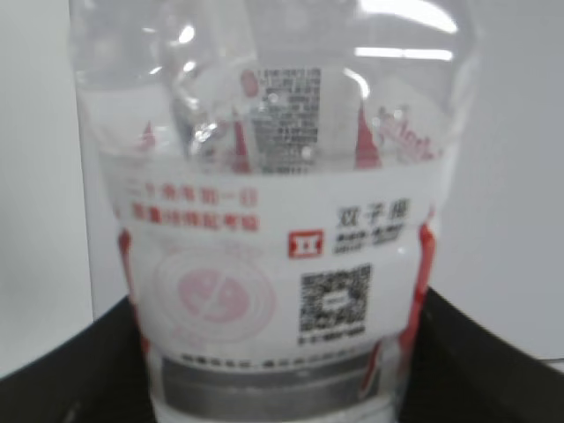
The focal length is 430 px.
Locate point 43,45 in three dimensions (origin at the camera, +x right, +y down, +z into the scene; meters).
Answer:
(-0.182, -0.114, 0.330)

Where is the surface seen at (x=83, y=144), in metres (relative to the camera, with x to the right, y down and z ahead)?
(-0.165, -0.042, 0.359)

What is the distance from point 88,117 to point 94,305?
153mm

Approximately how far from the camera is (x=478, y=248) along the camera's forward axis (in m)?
0.300

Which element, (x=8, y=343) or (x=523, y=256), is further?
(x=523, y=256)

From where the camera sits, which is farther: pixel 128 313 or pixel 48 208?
pixel 48 208

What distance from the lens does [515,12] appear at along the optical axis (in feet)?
1.001

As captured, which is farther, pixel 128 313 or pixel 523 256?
pixel 523 256

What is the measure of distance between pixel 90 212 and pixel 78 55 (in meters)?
0.128

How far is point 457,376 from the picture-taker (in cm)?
6.7

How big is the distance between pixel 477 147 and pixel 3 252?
0.317 meters

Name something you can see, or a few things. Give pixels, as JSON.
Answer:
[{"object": "bottle", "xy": [274, 220]}]

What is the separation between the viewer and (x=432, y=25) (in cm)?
31.3

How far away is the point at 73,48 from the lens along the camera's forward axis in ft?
1.161

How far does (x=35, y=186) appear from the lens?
11.85 inches

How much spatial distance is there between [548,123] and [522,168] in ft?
0.115

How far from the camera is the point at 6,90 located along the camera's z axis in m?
0.286

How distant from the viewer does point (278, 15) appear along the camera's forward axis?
0.317m
